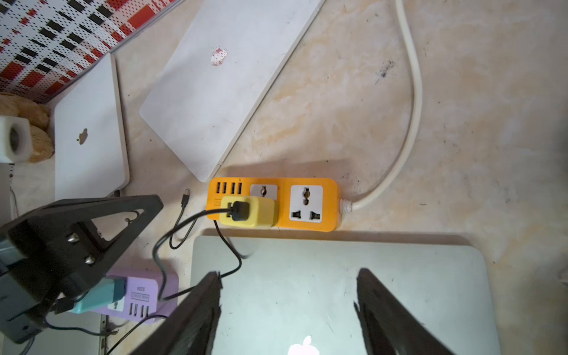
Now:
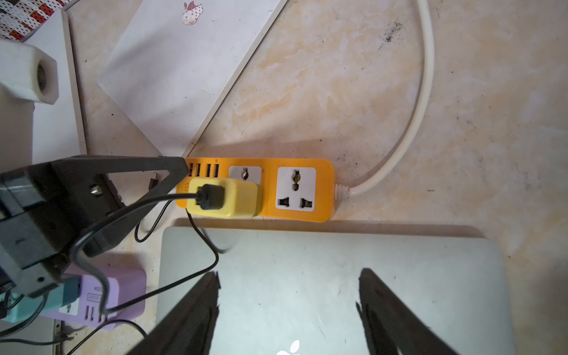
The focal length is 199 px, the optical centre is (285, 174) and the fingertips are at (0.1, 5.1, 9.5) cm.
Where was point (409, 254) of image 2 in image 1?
[405, 259]
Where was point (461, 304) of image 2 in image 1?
[451, 303]
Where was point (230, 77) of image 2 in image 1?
[250, 109]
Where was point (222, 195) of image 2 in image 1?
[248, 209]
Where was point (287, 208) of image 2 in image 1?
[299, 220]
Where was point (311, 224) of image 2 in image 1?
[319, 234]
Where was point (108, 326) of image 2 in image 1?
[148, 320]
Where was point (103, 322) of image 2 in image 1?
[144, 317]
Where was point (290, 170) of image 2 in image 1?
[301, 188]
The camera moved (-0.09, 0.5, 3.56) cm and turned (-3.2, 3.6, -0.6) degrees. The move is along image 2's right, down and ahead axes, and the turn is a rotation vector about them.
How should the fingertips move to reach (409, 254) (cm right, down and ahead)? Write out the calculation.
In image 1: (405, 259)
Lens distortion: small
Corrected for the turn = (405, 259) rotated by (3.2, -3.6, 0.6) degrees = (385, 245)
Shift in x = 385 - 409 = -24 px
Pixels from centre = 385 - 285 = 100 px
Depth = (focal length · move right - pixels from centre · move ahead) / shift = (199 · (-0.09) - 100 · 3.56) / (-24) = (-17.91 - 356) / (-24) = -373.91 / (-24) = 15.6 cm
Right of the camera ≈ 9.7 cm
Down from the camera ≈ 5.8 cm
From the fingertips = (right, down, depth) - fingertips = (9.7, 5.8, 15.6) - (0.1, 5.1, 9.5) = (9.6, 0.7, 6.1) cm
Is that point where the fingertips would close? no
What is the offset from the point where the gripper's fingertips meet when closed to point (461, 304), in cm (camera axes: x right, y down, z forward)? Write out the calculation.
In image 1: (451, 303)
Lens distortion: small
Corrected for the turn = (451, 303) rotated by (3.2, -3.6, 0.6) degrees = (425, 284)
Shift in x = 425 - 461 = -36 px
Pixels from centre = 425 - 285 = 140 px
Depth = (focal length · move right - pixels from centre · move ahead) / shift = (199 · (-0.09) - 140 · 3.56) / (-36) = (-17.91 - 498.4) / (-36) = -516.31 / (-36) = 14.3 cm
Right of the camera ≈ 12.7 cm
Down from the camera ≈ 8.7 cm
From the fingertips = (right, down, depth) - fingertips = (12.7, 8.7, 14.3) - (0.1, 5.1, 9.5) = (12.6, 3.6, 4.8) cm
Is that point where the fingertips would close? no
